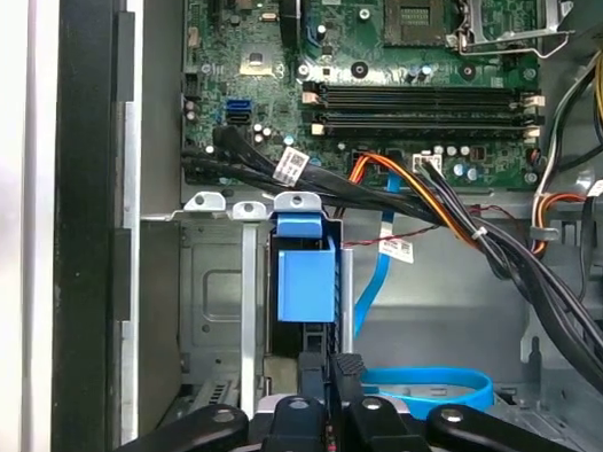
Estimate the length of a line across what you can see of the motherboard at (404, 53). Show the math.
Physical size ≈ 24.0 cm
Endpoints: (186, 53), (535, 53)
Size in the image = 535 - 186 = 349 px
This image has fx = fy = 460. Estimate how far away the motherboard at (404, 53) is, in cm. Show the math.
Depth = focal length * physical size / size in the image = 460 * 24.0 / 349 = 31.6 cm
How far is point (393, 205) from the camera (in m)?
0.258
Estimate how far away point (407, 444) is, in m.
0.092
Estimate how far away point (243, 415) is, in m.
0.105
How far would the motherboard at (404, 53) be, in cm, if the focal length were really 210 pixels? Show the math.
Depth = focal length * physical size / size in the image = 210 * 24.0 / 349 = 14.4 cm
